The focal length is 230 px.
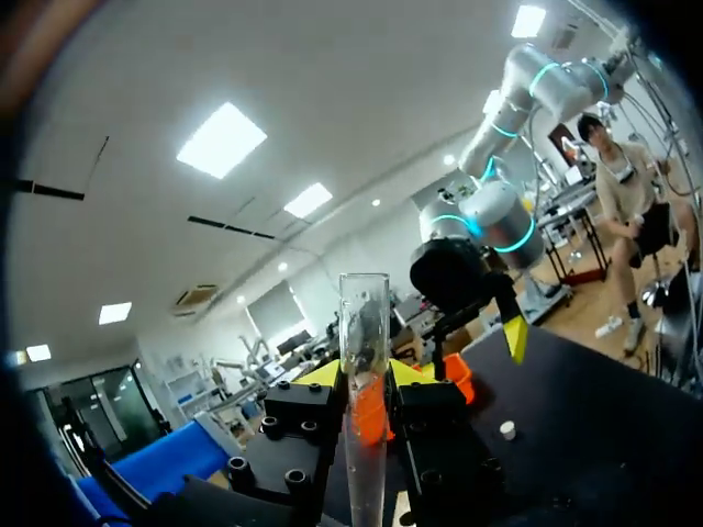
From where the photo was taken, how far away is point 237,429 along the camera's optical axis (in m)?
3.109

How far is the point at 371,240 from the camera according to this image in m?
5.294

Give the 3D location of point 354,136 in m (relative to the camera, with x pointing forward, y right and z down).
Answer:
(2.339, -0.107, -1.589)

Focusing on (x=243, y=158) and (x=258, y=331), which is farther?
(x=258, y=331)

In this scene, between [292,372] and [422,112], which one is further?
[422,112]

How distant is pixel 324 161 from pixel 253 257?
2.153 meters

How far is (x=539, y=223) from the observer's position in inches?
71.90

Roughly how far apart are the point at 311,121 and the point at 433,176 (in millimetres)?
3660

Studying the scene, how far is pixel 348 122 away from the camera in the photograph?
6.739 ft

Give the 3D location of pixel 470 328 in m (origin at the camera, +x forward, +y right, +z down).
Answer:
(2.633, 1.327, 0.665)

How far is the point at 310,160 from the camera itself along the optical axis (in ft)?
7.702

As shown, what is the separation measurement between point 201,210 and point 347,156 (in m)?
1.841

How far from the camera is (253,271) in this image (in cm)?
408.4

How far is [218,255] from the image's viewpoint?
287.5cm

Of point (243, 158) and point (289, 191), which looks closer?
point (243, 158)

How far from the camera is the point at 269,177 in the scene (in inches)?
86.13

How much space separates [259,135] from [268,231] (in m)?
1.882
